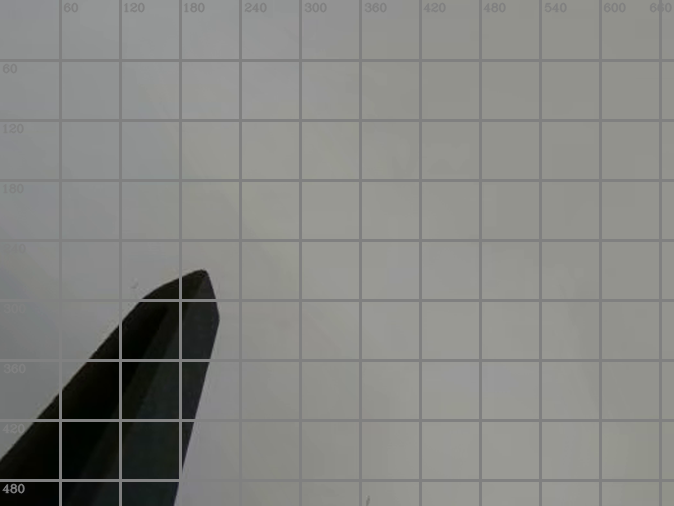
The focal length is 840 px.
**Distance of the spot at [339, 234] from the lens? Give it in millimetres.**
325

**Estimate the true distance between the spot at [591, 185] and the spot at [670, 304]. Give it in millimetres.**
70

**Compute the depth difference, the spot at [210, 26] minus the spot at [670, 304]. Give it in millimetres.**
-56

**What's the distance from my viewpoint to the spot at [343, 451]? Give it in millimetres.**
329

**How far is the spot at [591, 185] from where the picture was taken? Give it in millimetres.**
352

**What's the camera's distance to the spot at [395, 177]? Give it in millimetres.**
329

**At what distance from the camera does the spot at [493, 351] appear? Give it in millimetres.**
344

